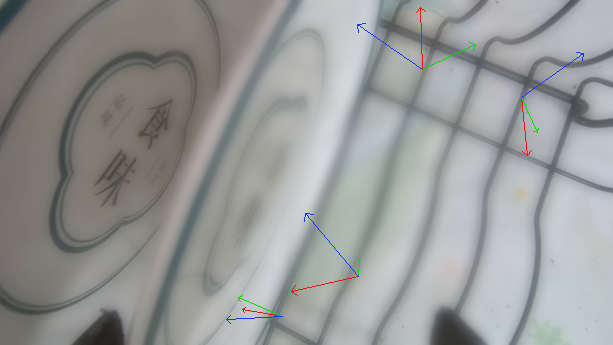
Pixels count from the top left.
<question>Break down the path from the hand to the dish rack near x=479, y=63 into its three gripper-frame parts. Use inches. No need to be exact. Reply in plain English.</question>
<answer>Shift 5 in right, 1 in up and 6 in forward.</answer>
